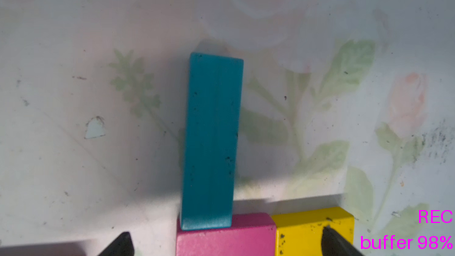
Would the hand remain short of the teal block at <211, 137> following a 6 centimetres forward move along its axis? Nope.
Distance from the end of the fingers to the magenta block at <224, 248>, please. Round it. I estimate 3 centimetres.
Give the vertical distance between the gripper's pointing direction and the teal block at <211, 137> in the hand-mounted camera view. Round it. A correction of 3 centimetres up.
